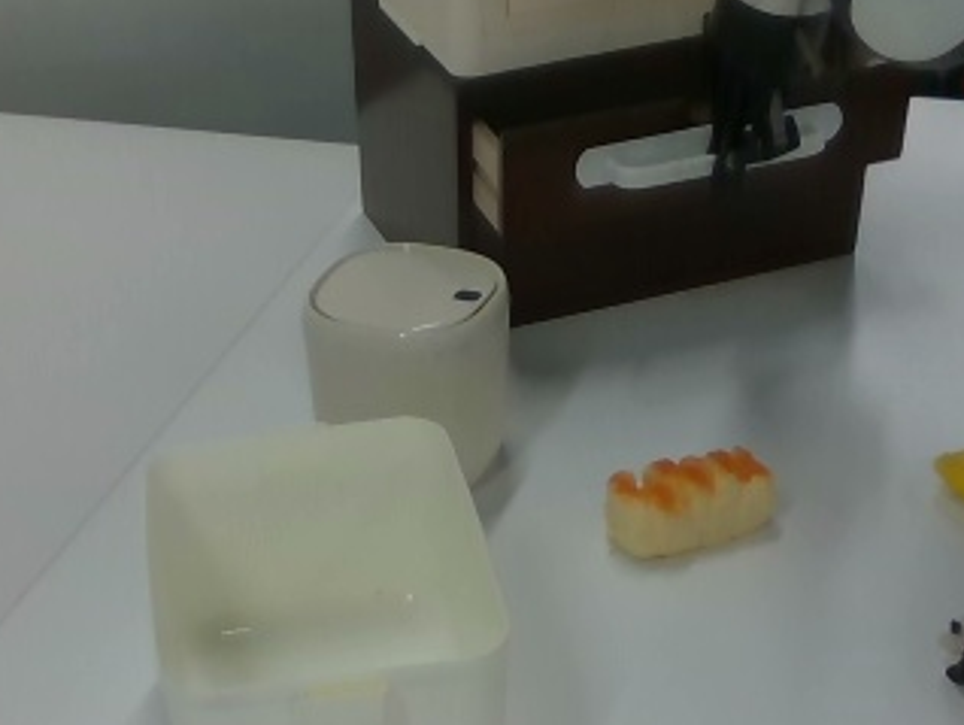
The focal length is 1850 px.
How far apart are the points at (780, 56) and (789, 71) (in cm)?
1.8
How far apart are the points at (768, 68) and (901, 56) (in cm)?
17.2
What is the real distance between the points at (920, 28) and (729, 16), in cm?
19.5
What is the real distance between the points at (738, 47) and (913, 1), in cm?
20.2
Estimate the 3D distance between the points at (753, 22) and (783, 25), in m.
0.02
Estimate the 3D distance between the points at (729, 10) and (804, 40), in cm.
5.3
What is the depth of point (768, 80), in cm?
121.1
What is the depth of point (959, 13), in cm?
100.3
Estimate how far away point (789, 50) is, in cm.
118.9
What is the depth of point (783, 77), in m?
1.21
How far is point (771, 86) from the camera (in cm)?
121.5
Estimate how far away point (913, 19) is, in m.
1.01
